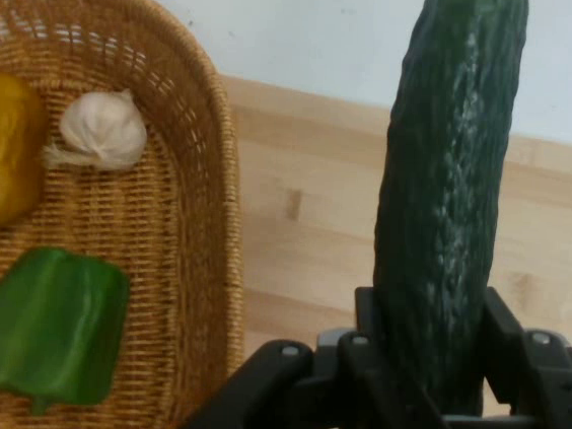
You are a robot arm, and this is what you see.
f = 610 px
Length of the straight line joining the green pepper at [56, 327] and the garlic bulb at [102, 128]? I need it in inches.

About 4.6 inches

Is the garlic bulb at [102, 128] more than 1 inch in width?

Yes

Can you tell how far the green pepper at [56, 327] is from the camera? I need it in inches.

About 12.7 inches

